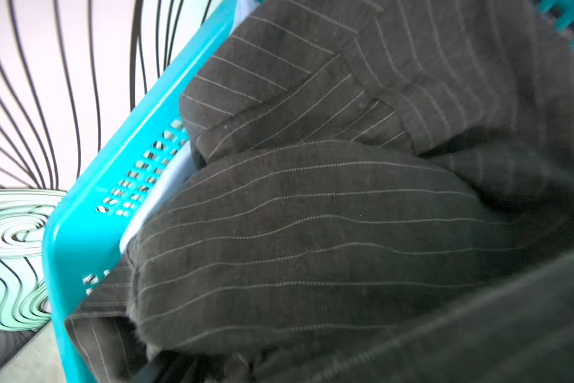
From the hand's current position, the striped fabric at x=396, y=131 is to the right.
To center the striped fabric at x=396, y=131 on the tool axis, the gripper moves 2.1 inches right and 2.5 inches up.
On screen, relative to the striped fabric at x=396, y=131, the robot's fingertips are lower.
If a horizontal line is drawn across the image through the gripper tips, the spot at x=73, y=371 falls below it.
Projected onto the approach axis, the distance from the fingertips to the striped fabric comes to 2.1 inches.
